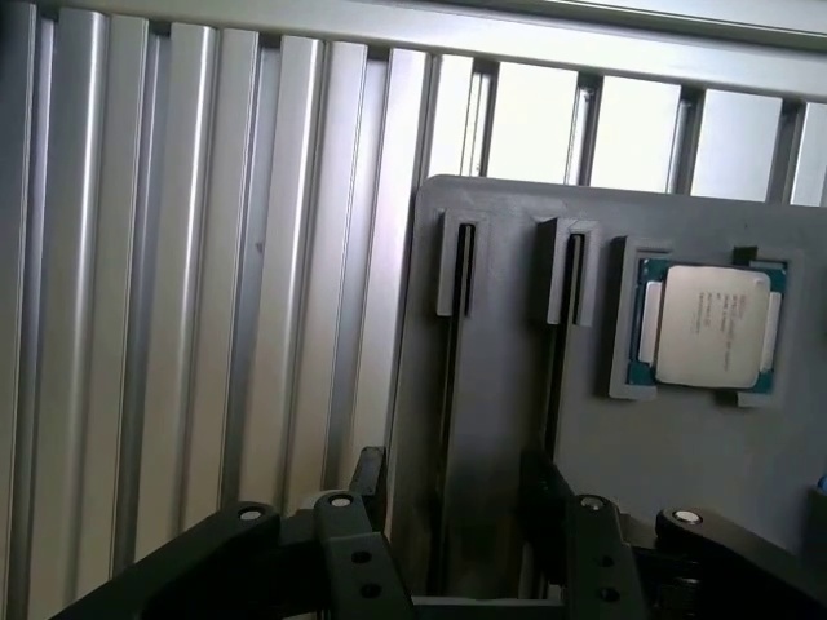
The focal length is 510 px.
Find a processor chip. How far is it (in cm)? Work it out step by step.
Location: (713, 315)
Opposite edges: (705, 385), (720, 267)
Size in pixels = √((720 − 705)² + (385 − 267)²) = 119 px
True size ≈ 4.2 cm
Depth = focal length × true size ÷ size in pixels = 510 × 4.2 ÷ 119 = 18.0 cm
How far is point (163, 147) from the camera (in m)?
0.191
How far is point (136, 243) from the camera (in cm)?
19.3
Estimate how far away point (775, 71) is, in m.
0.192
